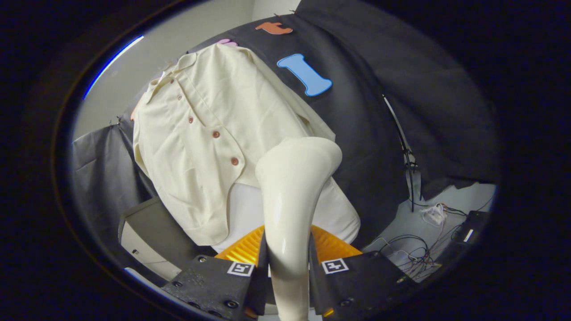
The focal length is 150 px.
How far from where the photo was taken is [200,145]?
265 millimetres

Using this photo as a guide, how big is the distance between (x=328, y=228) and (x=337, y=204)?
6.3 centimetres

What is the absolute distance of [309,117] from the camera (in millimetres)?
392

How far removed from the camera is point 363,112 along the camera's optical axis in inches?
23.00

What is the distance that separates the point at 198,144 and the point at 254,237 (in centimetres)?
25.4

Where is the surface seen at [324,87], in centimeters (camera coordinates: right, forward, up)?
(17.5, 58.5, 43.4)

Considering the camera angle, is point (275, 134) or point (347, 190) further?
point (347, 190)

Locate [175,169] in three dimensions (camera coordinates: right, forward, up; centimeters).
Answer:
(-26.1, 26.9, -0.7)

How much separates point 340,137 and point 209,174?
566mm

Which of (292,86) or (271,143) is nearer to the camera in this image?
(271,143)

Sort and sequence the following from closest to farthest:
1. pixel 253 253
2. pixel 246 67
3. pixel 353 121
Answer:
pixel 253 253
pixel 246 67
pixel 353 121

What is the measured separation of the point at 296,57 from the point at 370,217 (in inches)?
44.03

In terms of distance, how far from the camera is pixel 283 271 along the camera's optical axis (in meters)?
0.087

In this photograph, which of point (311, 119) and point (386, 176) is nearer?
point (311, 119)

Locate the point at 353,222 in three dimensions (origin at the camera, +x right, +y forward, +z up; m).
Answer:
(0.139, 0.264, -0.134)

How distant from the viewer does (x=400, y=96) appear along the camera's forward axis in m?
0.519

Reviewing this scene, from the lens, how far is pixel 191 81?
25.8cm

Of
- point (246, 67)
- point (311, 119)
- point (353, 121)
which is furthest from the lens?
point (353, 121)

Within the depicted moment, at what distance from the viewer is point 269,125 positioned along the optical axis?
267 millimetres

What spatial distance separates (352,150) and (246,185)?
0.540 meters

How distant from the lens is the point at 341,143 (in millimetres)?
634

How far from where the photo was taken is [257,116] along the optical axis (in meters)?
0.267

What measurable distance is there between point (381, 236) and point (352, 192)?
1.967 feet
